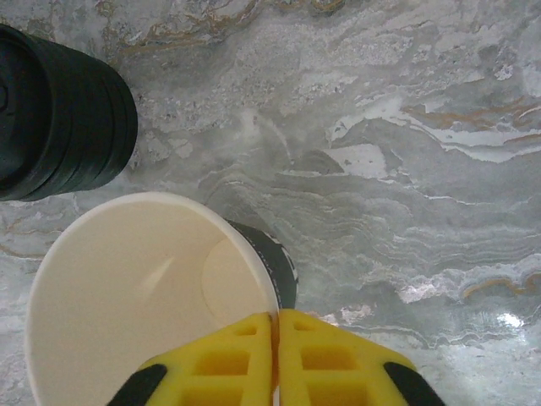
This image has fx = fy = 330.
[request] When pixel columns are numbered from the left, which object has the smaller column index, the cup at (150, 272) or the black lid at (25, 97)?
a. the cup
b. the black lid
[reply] b
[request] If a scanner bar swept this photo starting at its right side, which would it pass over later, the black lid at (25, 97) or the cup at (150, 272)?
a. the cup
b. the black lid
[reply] b
